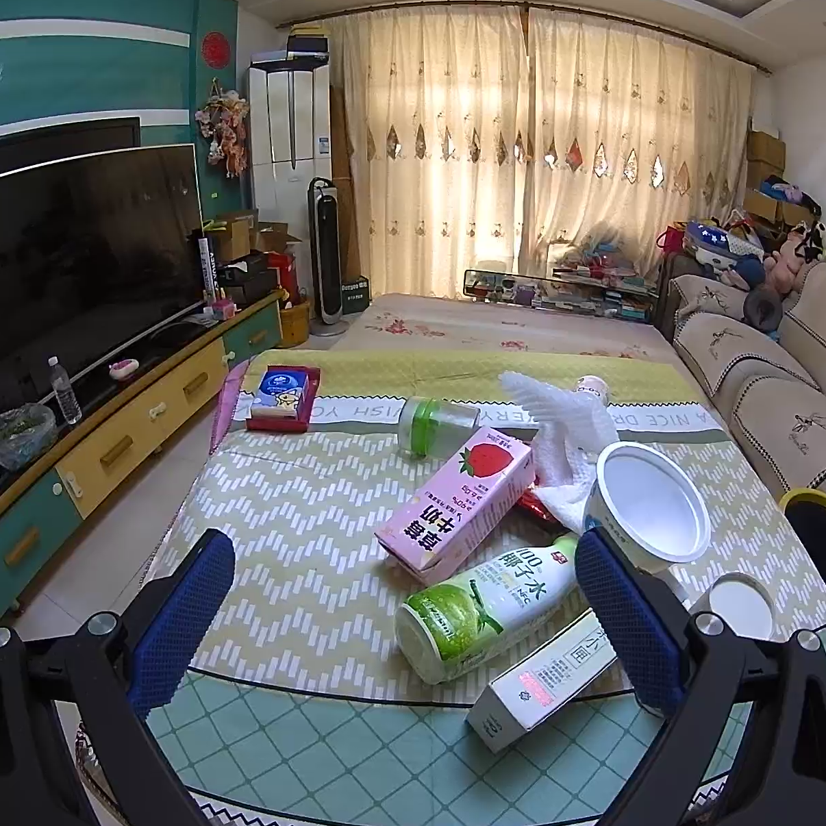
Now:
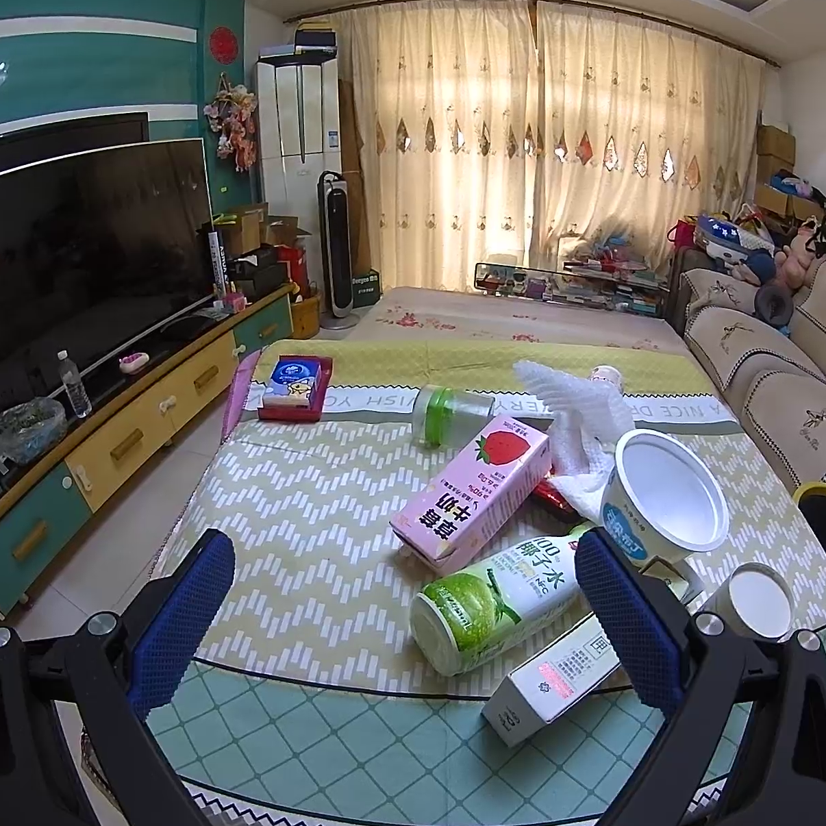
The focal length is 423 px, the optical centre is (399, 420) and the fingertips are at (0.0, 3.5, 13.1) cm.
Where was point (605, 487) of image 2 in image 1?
[588, 498]
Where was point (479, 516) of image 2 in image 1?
[463, 527]
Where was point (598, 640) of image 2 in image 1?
[578, 649]
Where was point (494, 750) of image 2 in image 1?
[479, 756]
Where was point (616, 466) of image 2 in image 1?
[597, 479]
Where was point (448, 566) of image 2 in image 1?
[433, 577]
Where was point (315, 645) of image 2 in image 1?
[303, 654]
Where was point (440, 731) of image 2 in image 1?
[426, 738]
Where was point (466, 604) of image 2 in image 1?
[449, 614]
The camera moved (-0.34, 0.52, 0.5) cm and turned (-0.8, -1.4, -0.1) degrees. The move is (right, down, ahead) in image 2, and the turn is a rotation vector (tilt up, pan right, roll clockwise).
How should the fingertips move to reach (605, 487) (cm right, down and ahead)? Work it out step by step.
Same point in image 1: (588, 498)
Lens distortion: too large to triangulate
Estimated depth ≈ 24.4 cm
Right of the camera ≈ 13.2 cm
Down from the camera ≈ 4.3 cm
From the fingertips = (right, down, depth) − fingertips = (13.2, 4.3, 24.4) − (0.0, 3.5, 13.1) = (13.2, 0.8, 11.3) cm
Between the fingers? no
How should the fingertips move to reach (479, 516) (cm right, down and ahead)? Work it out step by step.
Same point in image 1: (463, 527)
Lens distortion: small
Without the rotation = (463, 527) rotated by (0.8, 1.4, 0.1) degrees = (473, 521)
Shift in x = 473 − 479 = -6 px, too small to triangulate
Estimated depth ≈ 26.9 cm
Right of the camera ≈ 5.3 cm
Down from the camera ≈ 6.3 cm
From the fingertips = (right, down, depth) − fingertips = (5.3, 6.3, 26.9) − (0.0, 3.5, 13.1) = (5.3, 2.8, 13.8) cm
Between the fingers? no
